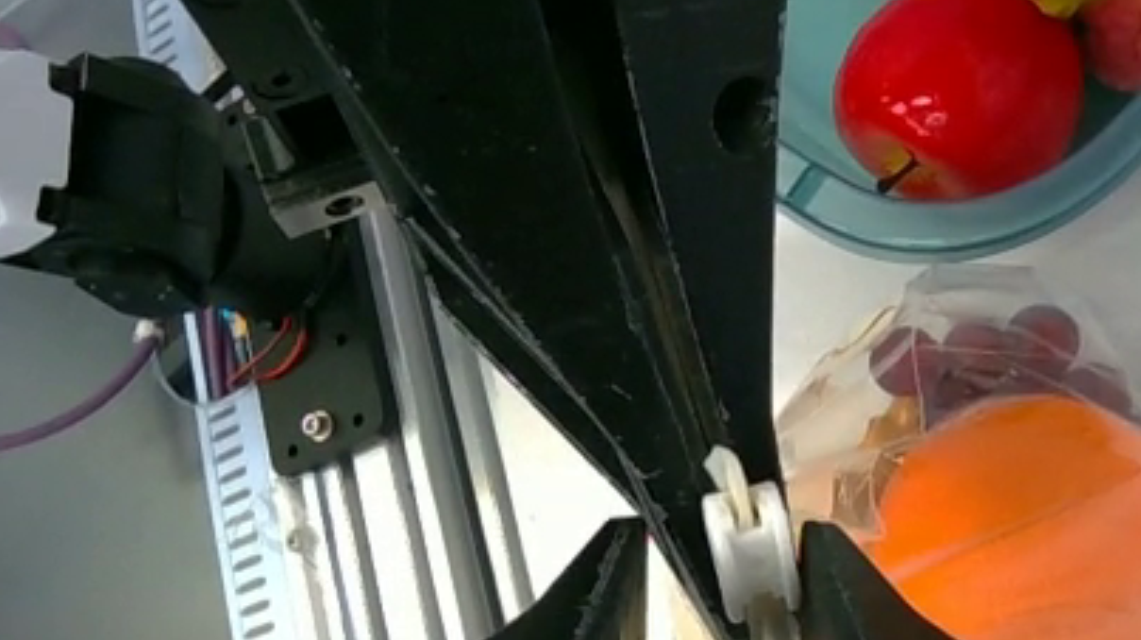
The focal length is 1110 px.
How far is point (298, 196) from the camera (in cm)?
16.2
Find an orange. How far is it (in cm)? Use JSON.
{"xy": [1048, 556], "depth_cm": 24.0}
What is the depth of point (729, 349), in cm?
13.8
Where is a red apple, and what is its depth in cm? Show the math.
Location: (955, 80)
Edges: (839, 126), (1076, 48)
Span in pixels = √((1076 - 839)² + (126 - 48)²) = 250 px
Real span ≈ 7.9 cm
Distance = focal length × real span / span in pixels = 1110 × 7.9 / 250 = 35.1 cm
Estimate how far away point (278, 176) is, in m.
0.160
